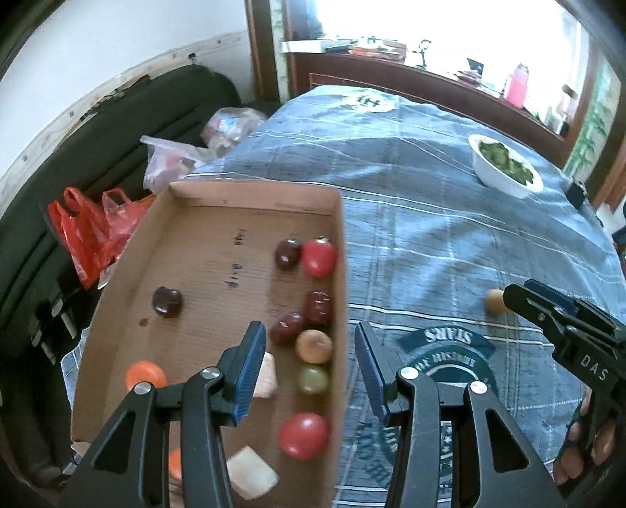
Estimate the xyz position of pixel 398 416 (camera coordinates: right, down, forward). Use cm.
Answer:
(2.8, 5.1, 6.1)

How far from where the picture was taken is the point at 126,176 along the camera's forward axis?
2.319ft

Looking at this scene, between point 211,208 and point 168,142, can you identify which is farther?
point 168,142

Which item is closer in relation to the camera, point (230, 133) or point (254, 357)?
point (254, 357)

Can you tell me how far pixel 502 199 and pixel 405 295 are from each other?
252mm

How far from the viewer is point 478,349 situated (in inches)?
6.79

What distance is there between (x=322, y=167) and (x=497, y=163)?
0.286 meters

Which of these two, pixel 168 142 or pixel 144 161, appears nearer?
pixel 168 142

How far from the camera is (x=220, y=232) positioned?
0.243 meters

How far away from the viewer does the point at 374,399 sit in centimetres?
7.3

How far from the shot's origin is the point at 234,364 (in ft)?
0.264

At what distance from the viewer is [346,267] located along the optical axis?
0.613 feet

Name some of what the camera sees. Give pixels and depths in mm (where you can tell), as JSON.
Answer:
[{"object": "wooden sideboard", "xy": [411, 82], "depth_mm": 641}, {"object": "red tomato", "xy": [319, 257], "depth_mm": 204}, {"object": "cardboard box", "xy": [211, 250], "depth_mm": 229}, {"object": "dark plum", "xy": [167, 301], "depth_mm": 172}, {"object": "brown fruit", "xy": [495, 300], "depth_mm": 183}, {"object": "black sofa", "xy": [97, 129]}]

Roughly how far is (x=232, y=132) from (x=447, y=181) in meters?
0.764

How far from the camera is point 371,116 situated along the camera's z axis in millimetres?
439

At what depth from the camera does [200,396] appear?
61 mm

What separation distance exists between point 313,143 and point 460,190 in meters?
0.221

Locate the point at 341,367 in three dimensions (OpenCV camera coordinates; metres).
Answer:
(0.019, 0.075, 0.146)
